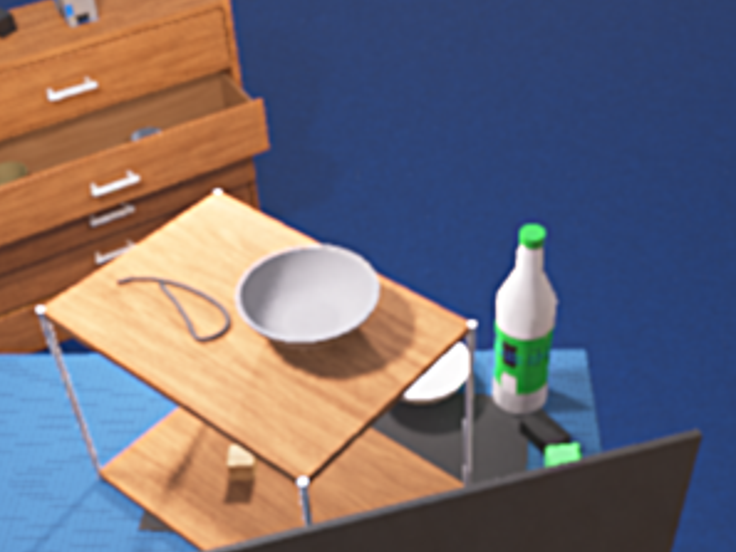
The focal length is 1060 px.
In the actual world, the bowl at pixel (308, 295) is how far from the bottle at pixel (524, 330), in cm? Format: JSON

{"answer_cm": 32}

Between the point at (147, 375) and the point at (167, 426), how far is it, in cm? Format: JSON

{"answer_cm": 36}

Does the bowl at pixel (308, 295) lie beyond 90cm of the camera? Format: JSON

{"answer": true}

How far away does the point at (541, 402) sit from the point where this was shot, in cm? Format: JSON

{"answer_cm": 150}

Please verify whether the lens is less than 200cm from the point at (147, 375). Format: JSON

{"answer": true}

